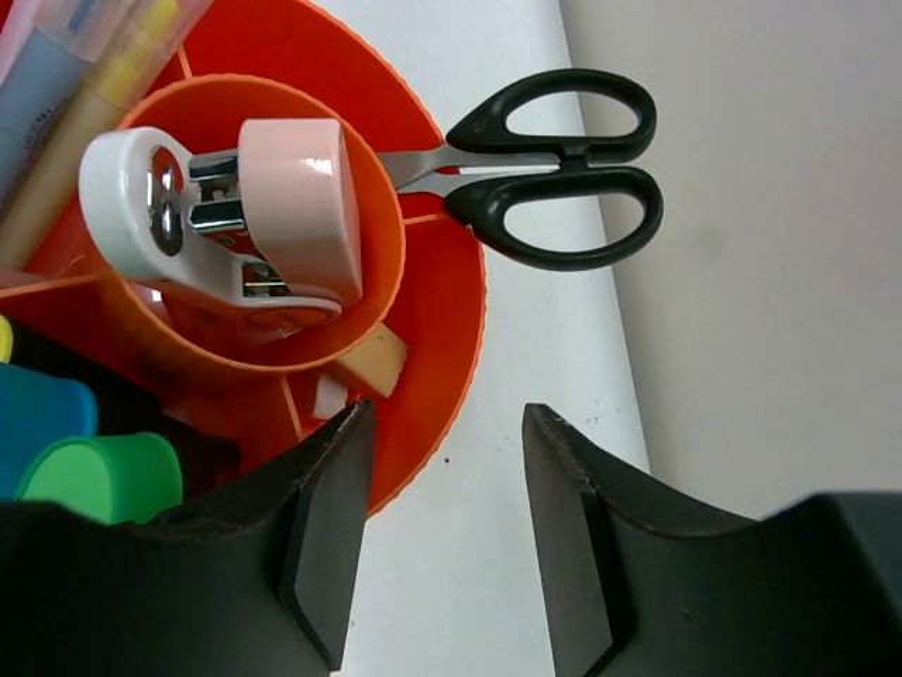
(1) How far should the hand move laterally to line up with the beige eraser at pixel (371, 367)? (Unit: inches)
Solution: left: 0.9 inches
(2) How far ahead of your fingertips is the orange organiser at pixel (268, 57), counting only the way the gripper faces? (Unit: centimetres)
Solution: 8.3 centimetres
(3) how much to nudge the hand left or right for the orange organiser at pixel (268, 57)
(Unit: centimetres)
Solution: left: 5.2 centimetres
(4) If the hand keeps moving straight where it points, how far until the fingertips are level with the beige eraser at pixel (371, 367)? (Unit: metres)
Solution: 0.025 metres
